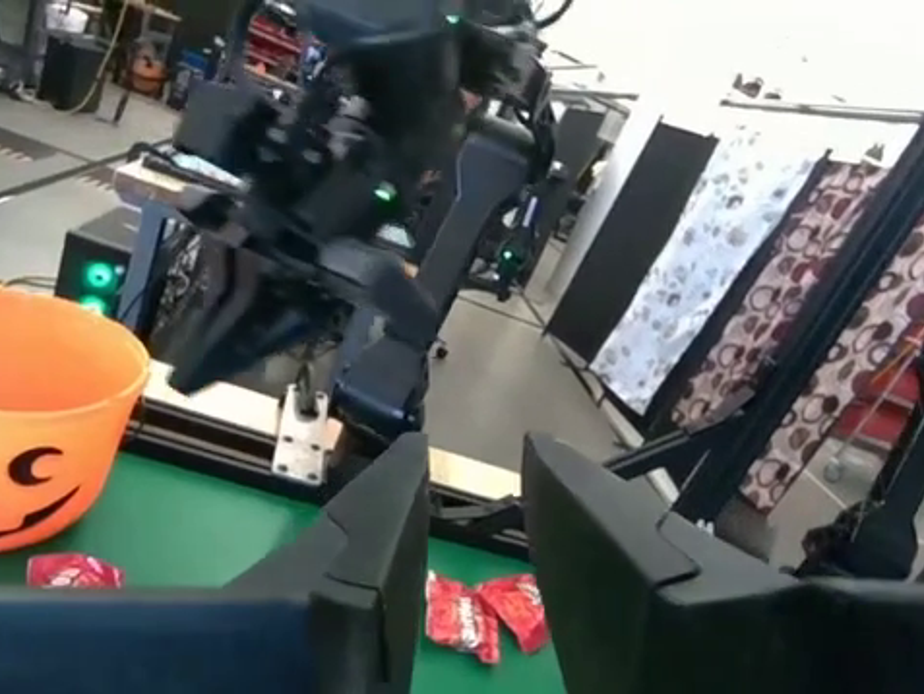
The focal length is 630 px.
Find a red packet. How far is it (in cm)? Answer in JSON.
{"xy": [64, 570], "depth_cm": 40.9}
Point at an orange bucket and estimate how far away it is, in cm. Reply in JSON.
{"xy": [0, 377], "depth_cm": 50.0}
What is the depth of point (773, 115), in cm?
433.4
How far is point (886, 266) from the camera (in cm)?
57.2
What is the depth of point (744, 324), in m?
3.044
